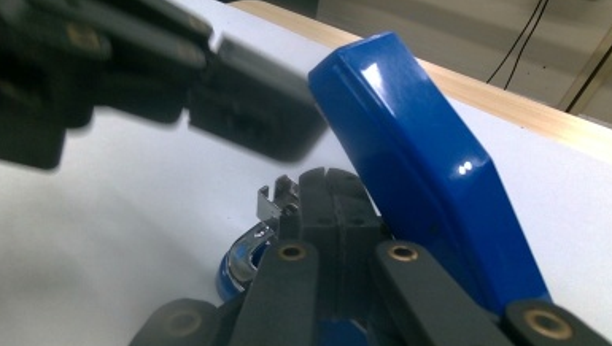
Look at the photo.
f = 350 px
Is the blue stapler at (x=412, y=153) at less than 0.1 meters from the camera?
Yes
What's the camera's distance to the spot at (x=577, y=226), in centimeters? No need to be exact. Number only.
18
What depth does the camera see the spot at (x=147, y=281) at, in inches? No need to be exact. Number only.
5
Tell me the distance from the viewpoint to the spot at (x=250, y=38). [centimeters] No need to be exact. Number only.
33
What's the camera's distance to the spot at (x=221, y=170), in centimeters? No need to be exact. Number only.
19
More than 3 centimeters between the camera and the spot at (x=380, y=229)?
Yes
